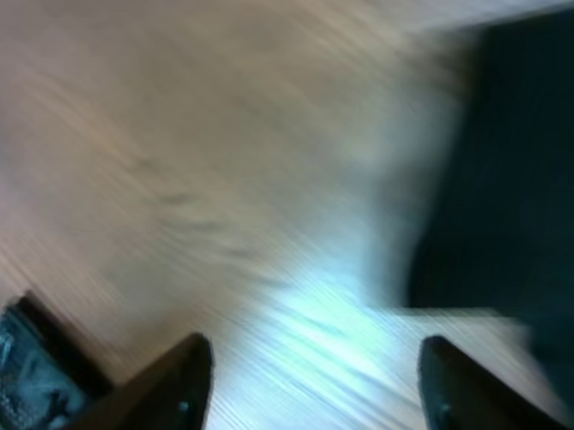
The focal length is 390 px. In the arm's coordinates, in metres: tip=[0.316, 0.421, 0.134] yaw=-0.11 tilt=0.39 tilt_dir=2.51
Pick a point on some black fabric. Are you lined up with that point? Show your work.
Black fabric: at (562, 239)
Spot straight below the gripper: (397, 220)
Offset right in the image ~ 0.082 m
Offset up in the image ~ -0.001 m
Image right, in the arm's axes = (cos(yaw), sin(yaw)) = (cos(-0.11), sin(-0.11)) = (0.994, -0.110)
Image up, in the arm's axes = (-sin(yaw), cos(yaw)) = (0.110, 0.994)
Move = offset right * image right + offset up * image up = 0.082 * (0.994, -0.110) + (-0.001) * (0.110, 0.994) = (0.081, -0.010) m
Target = tip + move = (0.316, 0.421) + (0.081, -0.010) = (0.397, 0.411) m
Distance to move = sqrt(0.081**2 + (-0.010)**2) = 0.082 m
Lined up (within 0.02 m)? 0.082 >= 0.02, so no
